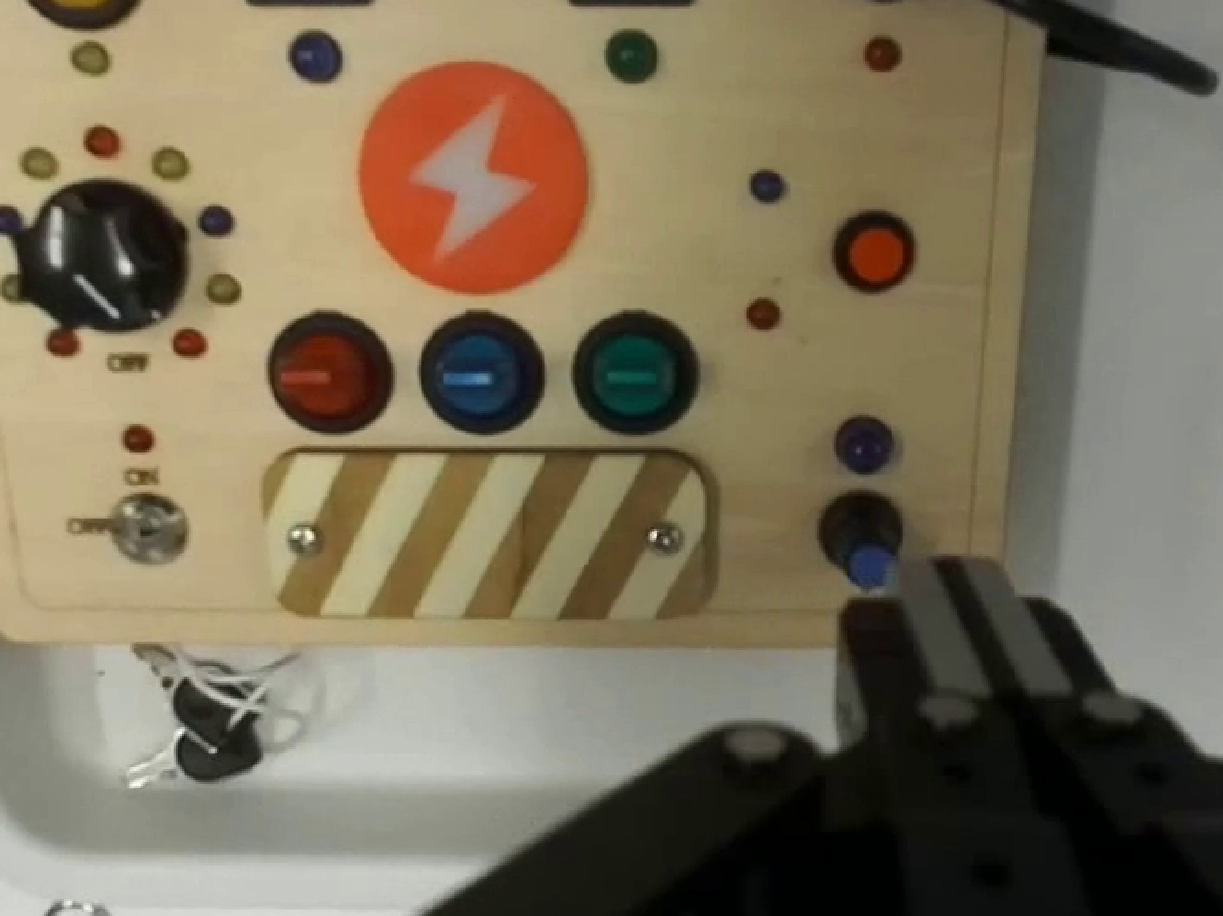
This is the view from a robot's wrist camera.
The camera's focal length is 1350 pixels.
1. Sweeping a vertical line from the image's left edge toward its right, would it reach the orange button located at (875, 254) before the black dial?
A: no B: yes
A
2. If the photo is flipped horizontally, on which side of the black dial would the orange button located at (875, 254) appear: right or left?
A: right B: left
B
